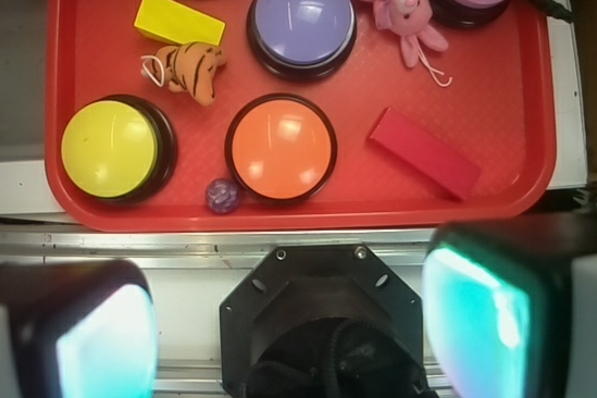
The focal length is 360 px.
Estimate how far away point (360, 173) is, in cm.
28.7
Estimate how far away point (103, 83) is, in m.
0.288
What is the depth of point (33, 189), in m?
0.283
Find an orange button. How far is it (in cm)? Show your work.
Pixel: (283, 147)
Edges: (236, 118), (326, 178)
Apparent size = √((326 − 236)² + (178 − 118)²) = 108 px
Real size ≈ 7.9 cm
Depth = focal length × real size ÷ apparent size = 360 × 7.9 ÷ 108 = 26.3 cm
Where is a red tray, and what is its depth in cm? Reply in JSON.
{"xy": [505, 103], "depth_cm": 29.6}
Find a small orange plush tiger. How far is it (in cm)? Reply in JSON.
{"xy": [191, 69], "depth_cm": 24.7}
